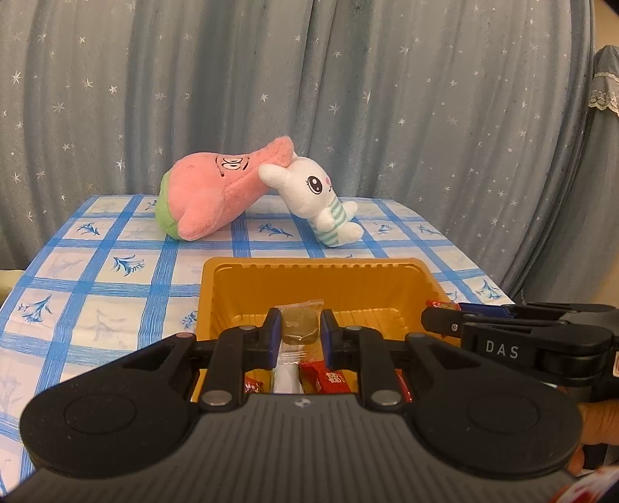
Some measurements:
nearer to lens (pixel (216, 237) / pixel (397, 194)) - Pixel (216, 237)
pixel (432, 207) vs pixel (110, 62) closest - Pixel (110, 62)
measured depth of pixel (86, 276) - 12.8 inches
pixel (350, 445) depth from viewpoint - 1.8 inches
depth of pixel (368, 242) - 20.9 inches
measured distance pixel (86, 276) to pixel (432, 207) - 35.5 inches
